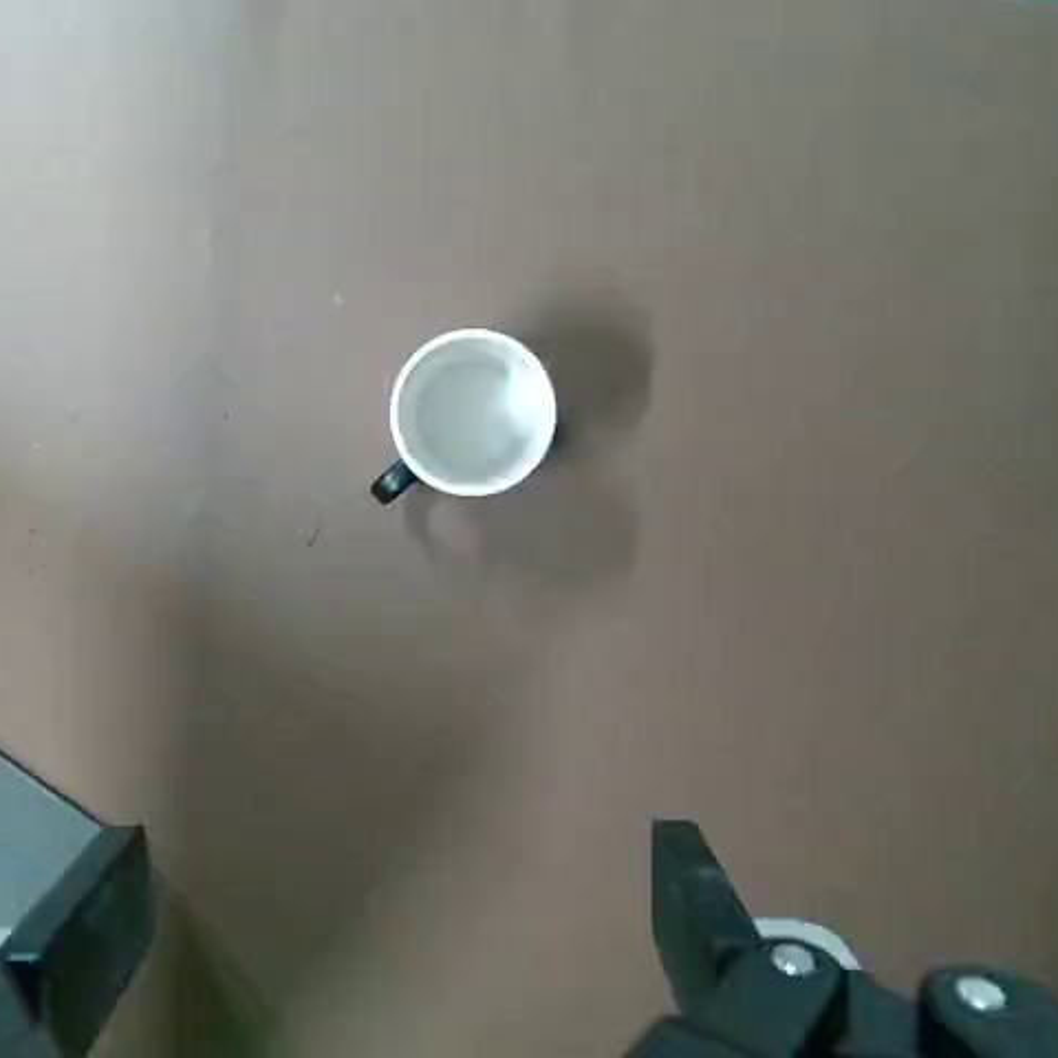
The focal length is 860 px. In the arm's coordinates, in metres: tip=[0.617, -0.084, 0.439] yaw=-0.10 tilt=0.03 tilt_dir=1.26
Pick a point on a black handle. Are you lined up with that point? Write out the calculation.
Black handle: pixel (395, 479)
Where the gripper would land: (440, 557)
Error right in the image ≈ -0.026 m
Error up in the image ≈ 0.056 m
Image right, in the arm's axes = (cos(yaw), sin(yaw)) = (cos(-0.10), sin(-0.10)) = (0.995, -0.100)
Image up, in the arm's axes = (-sin(yaw), cos(yaw)) = (0.100, 0.995)
Move = error right × image right + error up × image up = -0.026 × (0.995, -0.100) + 0.056 × (0.100, 0.995) = (-0.020, 0.058) m
New position = tip + move = (0.617, -0.084) + (-0.020, 0.058) = (0.597, -0.026) m
Length of the move = √((-0.020)² + 0.058²) = 0.061 m
Lined up (within 0.02 m)? 0.061 ≥ 0.02, so no
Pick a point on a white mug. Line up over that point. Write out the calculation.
White mug: pixel (474, 395)
Where the gripper would land: (440, 557)
Error right in the image ≈ 0.024 m
Error up in the image ≈ 0.110 m
Image right, in the arm's axes = (cos(yaw), sin(yaw)) = (cos(-0.10), sin(-0.10)) = (0.995, -0.100)
Image up, in the arm's axes = (-sin(yaw), cos(yaw)) = (0.100, 0.995)
Move = error right × image right + error up × image up = 0.024 × (0.995, -0.100) + 0.110 × (0.100, 0.995) = (0.035, 0.107) m
New position = tip + move = (0.617, -0.084) + (0.035, 0.107) = (0.652, 0.023) m
Length of the move = √(0.035² + 0.107²) = 0.113 m
Lined up already (within 0.02 m)? 0.113 ≥ 0.02, so no
